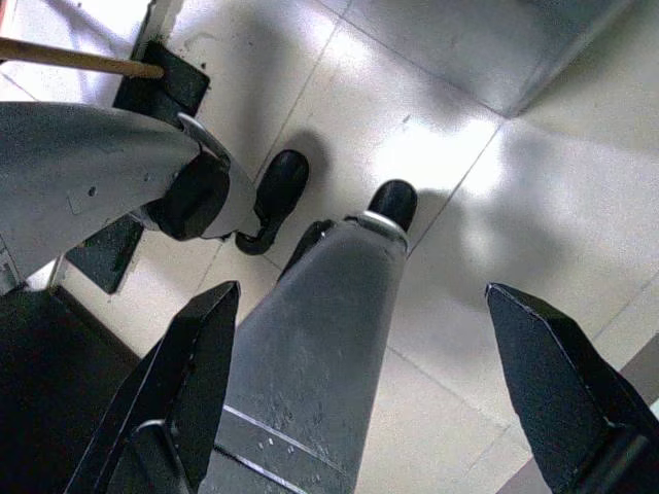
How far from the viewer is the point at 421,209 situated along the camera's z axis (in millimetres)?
618

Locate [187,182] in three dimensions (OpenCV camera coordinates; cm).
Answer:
(-11.7, -4.9, 34.4)

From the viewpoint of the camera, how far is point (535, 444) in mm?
90

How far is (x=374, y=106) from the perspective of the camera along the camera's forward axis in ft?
1.99

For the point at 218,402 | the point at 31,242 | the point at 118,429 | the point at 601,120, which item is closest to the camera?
the point at 118,429

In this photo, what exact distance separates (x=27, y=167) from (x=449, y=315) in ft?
1.84

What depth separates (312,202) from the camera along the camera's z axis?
25.92 inches

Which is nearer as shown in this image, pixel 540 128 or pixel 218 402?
pixel 218 402

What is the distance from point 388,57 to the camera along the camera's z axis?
58.4cm

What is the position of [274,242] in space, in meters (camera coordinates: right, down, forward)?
(-0.090, 0.000, 0.683)

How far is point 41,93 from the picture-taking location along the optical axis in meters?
0.73

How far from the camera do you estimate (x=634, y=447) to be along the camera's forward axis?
66mm

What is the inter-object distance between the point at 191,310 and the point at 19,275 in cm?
18.2

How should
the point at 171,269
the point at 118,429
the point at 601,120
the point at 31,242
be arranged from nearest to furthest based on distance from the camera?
the point at 118,429 → the point at 31,242 → the point at 601,120 → the point at 171,269

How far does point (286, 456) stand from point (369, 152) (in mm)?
540

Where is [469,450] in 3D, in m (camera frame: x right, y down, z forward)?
(0.222, 0.332, 0.663)

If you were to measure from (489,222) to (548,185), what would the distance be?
89mm

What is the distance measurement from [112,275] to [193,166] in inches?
21.35

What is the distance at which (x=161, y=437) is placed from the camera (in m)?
0.07

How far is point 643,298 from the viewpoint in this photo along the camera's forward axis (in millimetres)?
552

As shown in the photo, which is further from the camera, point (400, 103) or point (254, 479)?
point (400, 103)

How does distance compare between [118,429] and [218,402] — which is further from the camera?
[218,402]

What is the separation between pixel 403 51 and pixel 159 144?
1.292 ft
